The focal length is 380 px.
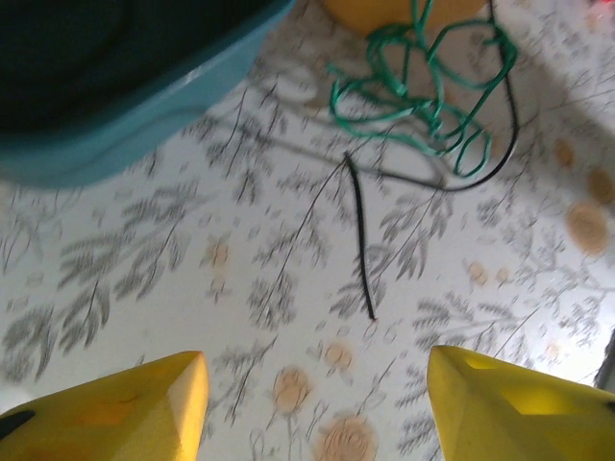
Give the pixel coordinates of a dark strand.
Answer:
(515, 129)

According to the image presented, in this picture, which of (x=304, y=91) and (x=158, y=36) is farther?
(x=304, y=91)

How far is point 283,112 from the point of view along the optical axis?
201 millimetres

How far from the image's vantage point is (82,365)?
14.5cm

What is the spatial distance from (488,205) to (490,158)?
0.108 ft

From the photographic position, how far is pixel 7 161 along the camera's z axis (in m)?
0.101

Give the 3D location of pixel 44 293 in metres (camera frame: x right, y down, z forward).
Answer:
(-0.105, 0.025, 0.147)

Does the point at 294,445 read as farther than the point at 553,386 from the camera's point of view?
Yes

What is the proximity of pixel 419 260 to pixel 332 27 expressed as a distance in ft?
0.489

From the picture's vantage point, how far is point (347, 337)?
18.3 centimetres

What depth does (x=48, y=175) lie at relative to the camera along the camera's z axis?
0.429ft

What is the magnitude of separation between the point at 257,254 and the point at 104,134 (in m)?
0.086

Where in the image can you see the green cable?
[428,106]

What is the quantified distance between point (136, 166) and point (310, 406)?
13.5 centimetres

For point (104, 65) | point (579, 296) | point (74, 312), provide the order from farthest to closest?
point (579, 296)
point (104, 65)
point (74, 312)

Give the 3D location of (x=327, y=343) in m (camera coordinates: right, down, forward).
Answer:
(0.008, 0.054, 0.179)

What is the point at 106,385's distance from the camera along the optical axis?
7.4 centimetres

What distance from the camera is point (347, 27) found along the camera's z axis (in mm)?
230

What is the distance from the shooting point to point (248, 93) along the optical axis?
7.75 inches
